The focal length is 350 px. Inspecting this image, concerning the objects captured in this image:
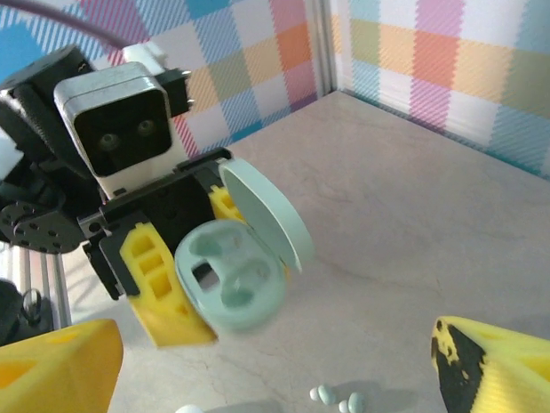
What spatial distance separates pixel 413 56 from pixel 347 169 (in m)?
0.249

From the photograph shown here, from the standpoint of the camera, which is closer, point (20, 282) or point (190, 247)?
point (190, 247)

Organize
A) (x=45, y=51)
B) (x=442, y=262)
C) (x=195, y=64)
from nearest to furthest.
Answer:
1. (x=442, y=262)
2. (x=45, y=51)
3. (x=195, y=64)

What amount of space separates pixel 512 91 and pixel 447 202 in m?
0.194

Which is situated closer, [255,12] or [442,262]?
[442,262]

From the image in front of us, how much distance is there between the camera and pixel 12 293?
432 millimetres

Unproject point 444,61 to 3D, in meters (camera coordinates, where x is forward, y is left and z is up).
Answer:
(0.603, -0.294, 0.250)

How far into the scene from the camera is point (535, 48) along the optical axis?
0.478 metres

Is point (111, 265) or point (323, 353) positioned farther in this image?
point (323, 353)

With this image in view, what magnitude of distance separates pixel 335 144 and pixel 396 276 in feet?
1.074

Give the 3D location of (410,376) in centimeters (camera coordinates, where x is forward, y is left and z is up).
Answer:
(37.4, -14.5, -18.2)

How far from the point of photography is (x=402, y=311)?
42.8 centimetres

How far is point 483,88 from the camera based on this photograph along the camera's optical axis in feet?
1.855

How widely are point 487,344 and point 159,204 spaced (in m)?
0.161

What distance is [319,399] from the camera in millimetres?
376

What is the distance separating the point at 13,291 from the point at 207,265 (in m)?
0.421

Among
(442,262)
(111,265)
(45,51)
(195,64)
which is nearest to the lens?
(111,265)

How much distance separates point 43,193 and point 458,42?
0.619 m

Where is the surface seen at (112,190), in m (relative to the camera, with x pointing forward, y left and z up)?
(0.179, 0.084, 0.008)

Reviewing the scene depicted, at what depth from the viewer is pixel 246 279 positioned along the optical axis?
0.478ft

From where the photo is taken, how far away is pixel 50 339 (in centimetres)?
7.8

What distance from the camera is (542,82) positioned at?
49.0 cm

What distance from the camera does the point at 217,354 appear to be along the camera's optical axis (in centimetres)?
43.6
